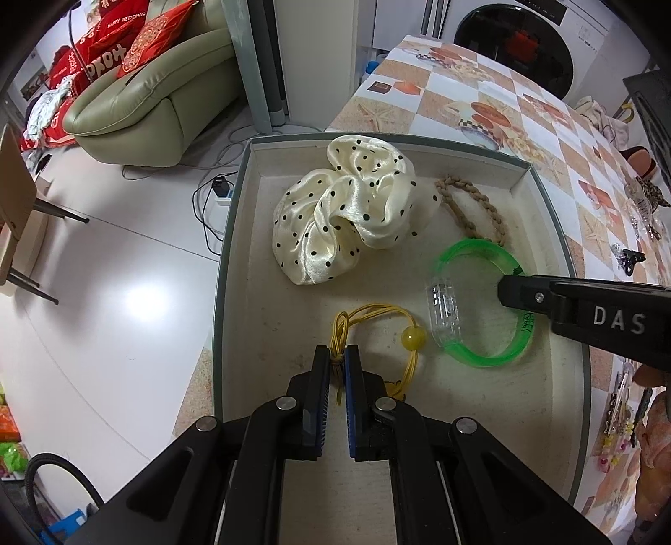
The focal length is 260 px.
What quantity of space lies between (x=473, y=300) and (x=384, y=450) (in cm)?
11.1

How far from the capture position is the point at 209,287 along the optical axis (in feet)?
2.420

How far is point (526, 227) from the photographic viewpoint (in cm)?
16.3

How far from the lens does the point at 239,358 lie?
12.5 centimetres

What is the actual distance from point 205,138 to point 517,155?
1.204 m

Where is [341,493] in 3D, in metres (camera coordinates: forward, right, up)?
(0.106, 0.001, -0.111)

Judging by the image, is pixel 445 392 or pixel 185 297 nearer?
pixel 445 392

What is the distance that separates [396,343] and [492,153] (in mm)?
152

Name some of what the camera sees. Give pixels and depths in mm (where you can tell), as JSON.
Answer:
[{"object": "polka-dot scrunchie", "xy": [344, 214], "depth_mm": 96}, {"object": "yellow bead cord", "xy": [369, 312]}, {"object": "shallow grey tray", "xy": [235, 234], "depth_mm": 124}]

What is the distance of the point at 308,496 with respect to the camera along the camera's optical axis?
4.12 inches

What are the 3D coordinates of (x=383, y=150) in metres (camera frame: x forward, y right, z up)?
(0.118, 0.023, 0.069)

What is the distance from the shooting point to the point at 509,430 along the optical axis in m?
0.119

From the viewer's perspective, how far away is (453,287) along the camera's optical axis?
0.145 m

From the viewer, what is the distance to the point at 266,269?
14.5cm

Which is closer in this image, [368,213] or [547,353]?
[368,213]

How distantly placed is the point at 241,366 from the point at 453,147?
191mm

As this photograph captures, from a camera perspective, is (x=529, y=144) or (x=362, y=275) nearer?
(x=362, y=275)

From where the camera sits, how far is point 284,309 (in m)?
0.139
